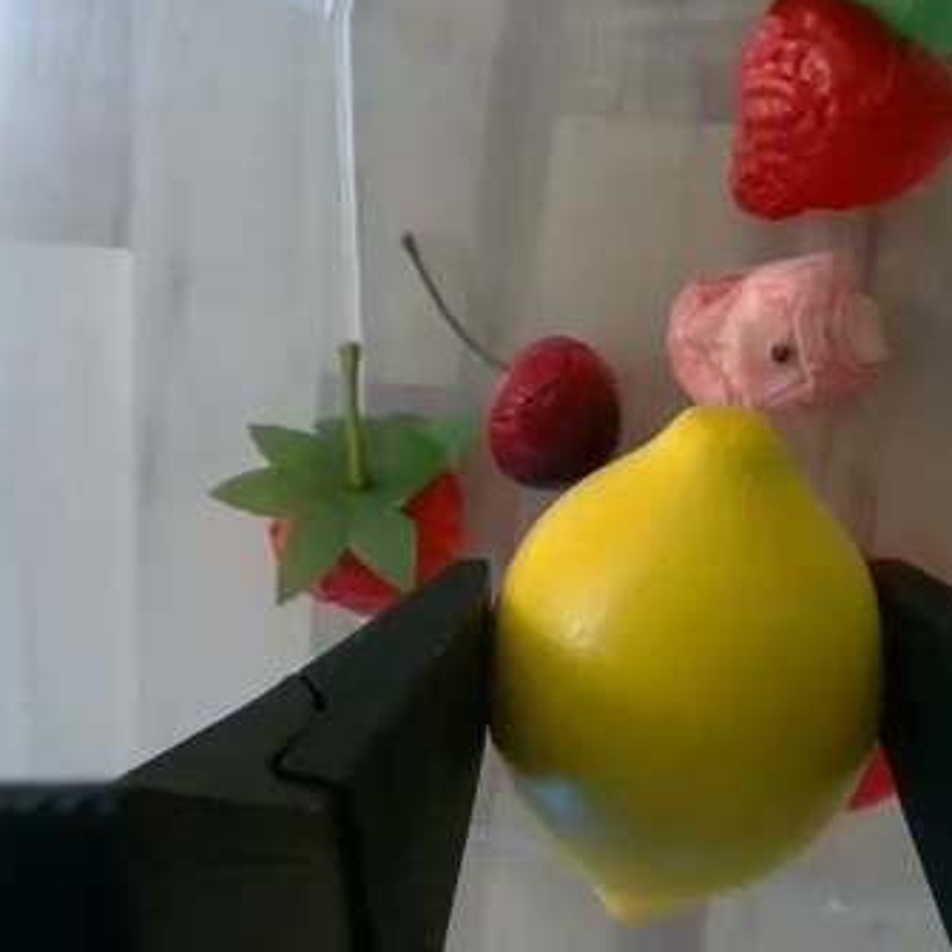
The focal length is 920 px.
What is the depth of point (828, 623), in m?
0.089
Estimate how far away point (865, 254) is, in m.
0.145
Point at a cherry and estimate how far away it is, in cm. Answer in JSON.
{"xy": [558, 404], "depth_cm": 14.1}
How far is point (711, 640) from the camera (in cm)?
8.5
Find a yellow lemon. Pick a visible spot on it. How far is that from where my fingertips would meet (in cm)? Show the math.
Where the fingertips would meet: pixel (697, 609), depth: about 11.0 cm
Yellow lemon: pixel (686, 652), depth: about 8.5 cm
Forward = object depth - fingertip depth = 8.5 - 11.0 = -2.5 cm
Right of the fingertips: about -0.3 cm
Down from the fingertips: about 0.0 cm
Distance = sqrt(forward^2 + right^2 + down^2) = sqrt((-2.5)^2 + (-0.3)^2 + 0.0^2) = 2.5 cm
